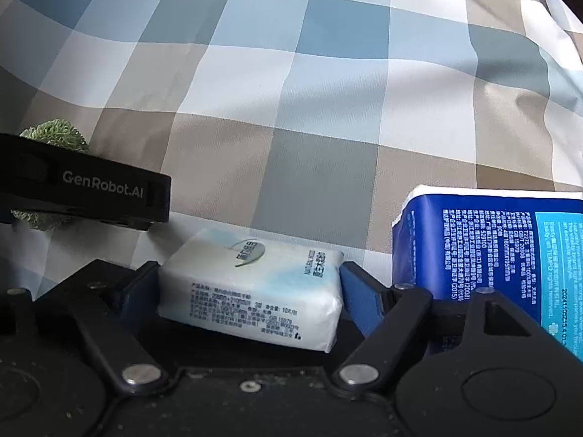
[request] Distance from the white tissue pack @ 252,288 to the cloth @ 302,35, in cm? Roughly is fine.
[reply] 19 cm
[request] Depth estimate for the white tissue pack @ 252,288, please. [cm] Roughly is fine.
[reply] 12 cm
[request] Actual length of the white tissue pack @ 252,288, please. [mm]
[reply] 64 mm
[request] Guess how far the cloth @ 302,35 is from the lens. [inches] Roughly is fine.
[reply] 10 in
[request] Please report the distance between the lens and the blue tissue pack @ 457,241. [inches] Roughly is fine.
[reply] 5 in
